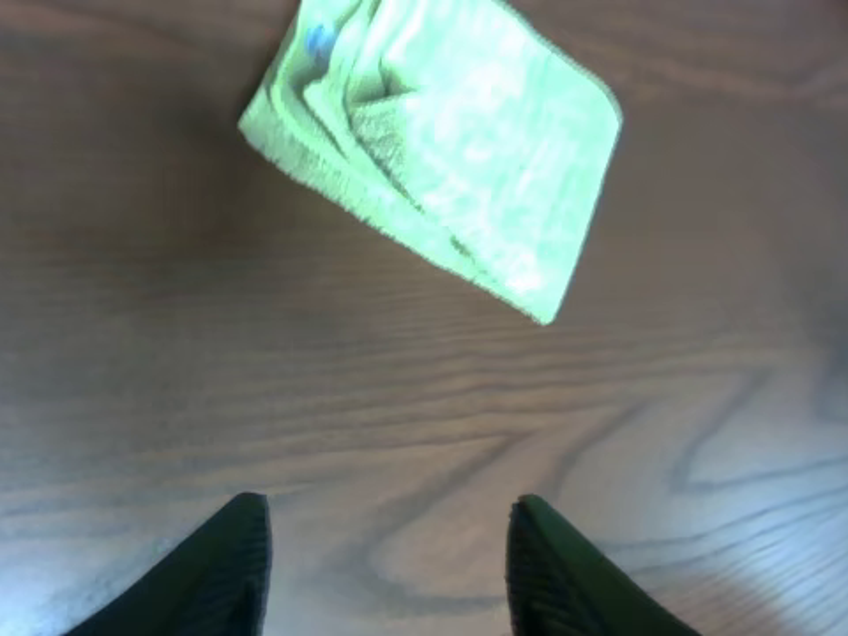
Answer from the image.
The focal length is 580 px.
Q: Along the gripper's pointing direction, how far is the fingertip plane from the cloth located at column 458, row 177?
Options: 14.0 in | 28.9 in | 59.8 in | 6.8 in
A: 6.8 in
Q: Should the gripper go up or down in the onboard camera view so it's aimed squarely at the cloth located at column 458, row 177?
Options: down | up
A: up
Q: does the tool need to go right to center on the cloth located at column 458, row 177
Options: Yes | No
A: Yes
